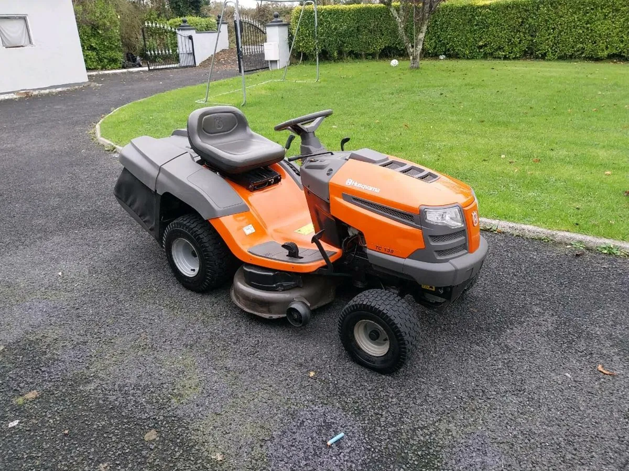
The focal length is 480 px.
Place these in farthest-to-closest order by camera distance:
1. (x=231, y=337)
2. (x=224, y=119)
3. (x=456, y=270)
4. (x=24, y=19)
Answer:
1. (x=24, y=19)
2. (x=224, y=119)
3. (x=231, y=337)
4. (x=456, y=270)

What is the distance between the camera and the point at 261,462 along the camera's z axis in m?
2.19

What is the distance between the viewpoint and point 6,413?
2.49m

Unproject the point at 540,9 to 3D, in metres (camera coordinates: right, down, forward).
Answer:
(7.76, -7.76, 16.38)

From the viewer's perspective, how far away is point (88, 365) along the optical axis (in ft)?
9.29

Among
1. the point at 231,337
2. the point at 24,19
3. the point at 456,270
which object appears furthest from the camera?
the point at 24,19

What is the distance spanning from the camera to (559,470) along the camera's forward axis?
7.00 feet

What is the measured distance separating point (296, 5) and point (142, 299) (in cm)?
2190

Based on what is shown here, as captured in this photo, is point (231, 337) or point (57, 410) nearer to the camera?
point (57, 410)

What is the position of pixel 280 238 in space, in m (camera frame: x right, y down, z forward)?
(-0.24, 0.02, 3.29)

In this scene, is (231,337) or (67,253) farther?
(67,253)

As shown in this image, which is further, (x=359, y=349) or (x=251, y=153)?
(x=251, y=153)

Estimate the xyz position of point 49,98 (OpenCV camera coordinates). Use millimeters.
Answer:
(-7058, -3665, 12719)

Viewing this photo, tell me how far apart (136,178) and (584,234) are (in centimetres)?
387

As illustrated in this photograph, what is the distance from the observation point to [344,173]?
2.78 metres

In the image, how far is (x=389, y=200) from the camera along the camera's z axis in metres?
2.58

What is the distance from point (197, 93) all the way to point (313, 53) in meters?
8.33

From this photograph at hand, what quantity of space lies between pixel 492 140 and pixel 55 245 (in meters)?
5.85

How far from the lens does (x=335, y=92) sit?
37.3ft

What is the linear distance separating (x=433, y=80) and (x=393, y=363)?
11.3 metres

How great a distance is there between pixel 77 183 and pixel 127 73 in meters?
13.6

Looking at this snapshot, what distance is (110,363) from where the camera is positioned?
2.85 m

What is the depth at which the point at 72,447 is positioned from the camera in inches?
90.0
